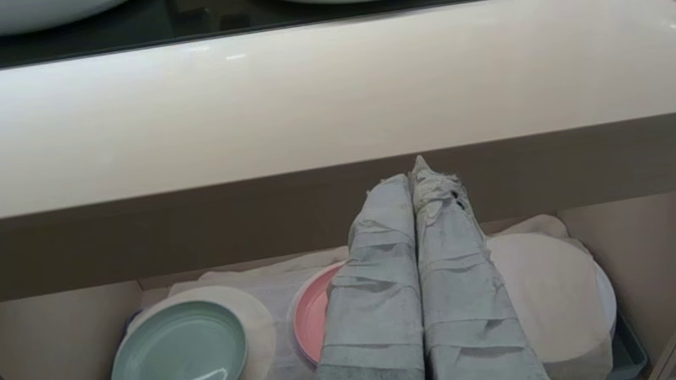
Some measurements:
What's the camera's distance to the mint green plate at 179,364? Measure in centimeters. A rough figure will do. ~77 cm
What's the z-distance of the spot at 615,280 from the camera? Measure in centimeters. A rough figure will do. ~81 cm
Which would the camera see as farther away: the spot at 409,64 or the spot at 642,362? The spot at 642,362
